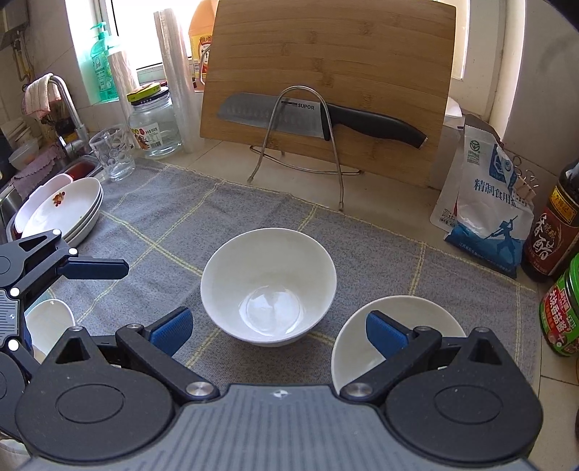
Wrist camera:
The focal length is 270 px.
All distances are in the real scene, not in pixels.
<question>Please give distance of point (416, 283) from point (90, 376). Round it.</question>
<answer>11 inches.</answer>
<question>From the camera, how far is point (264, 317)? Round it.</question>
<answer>9 inches.</answer>
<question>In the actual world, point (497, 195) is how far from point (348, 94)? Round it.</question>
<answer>9 inches.</answer>
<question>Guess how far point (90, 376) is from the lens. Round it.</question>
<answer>2 inches.</answer>
